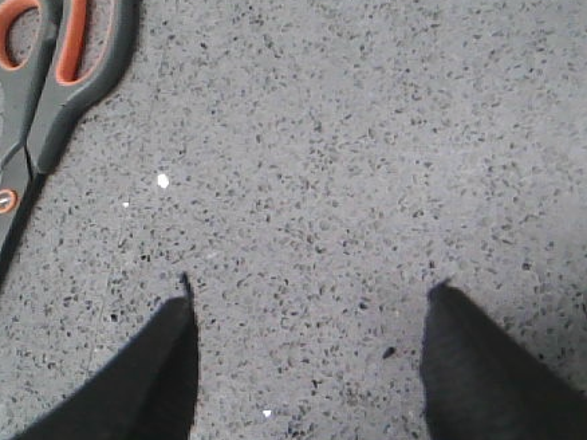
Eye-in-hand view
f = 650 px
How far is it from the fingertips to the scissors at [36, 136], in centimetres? roughly 21.0 centimetres
